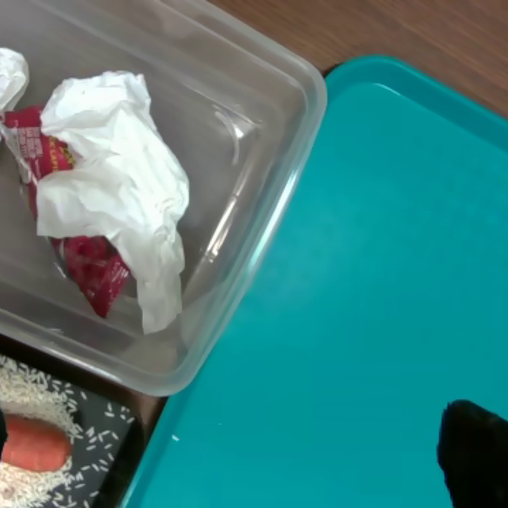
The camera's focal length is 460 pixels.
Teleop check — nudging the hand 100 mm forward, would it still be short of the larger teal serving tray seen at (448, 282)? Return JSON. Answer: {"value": true}
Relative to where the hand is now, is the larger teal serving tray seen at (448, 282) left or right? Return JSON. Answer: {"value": "right"}
